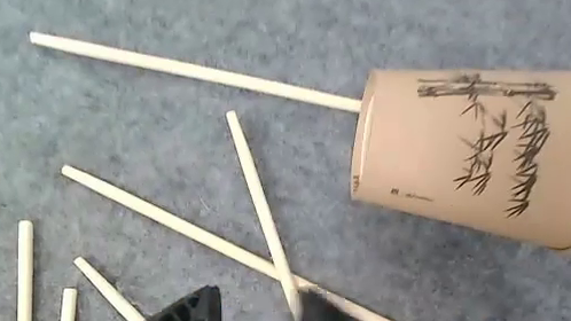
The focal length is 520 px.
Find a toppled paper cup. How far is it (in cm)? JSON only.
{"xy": [483, 156], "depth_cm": 18.5}
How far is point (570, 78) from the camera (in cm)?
18.8
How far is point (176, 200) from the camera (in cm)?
23.4
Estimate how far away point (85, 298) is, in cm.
22.6
